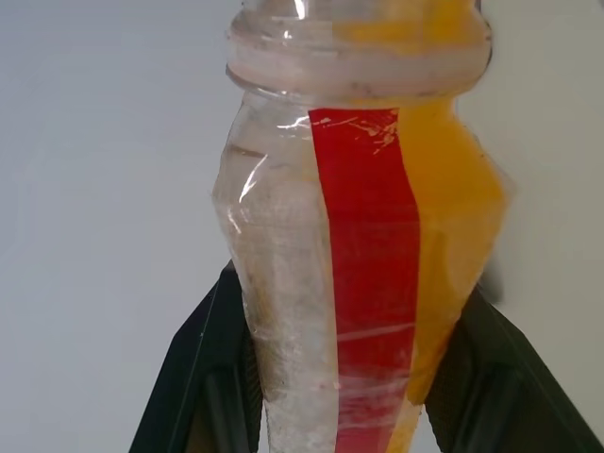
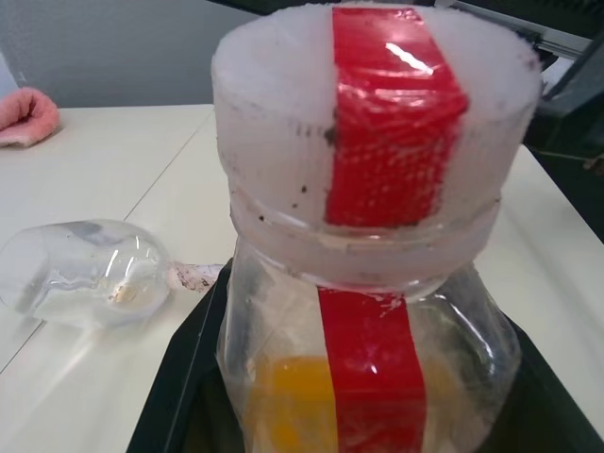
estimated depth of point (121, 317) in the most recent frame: 255 millimetres
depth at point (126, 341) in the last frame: 259 millimetres
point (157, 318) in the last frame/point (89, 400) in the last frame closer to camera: Point (89, 400) in the last frame
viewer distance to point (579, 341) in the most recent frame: 257 millimetres
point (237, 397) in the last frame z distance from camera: 63 millimetres
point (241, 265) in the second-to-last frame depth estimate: 65 millimetres
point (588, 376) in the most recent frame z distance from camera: 238 millimetres
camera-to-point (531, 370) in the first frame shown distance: 61 millimetres
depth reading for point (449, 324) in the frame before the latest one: 65 millimetres
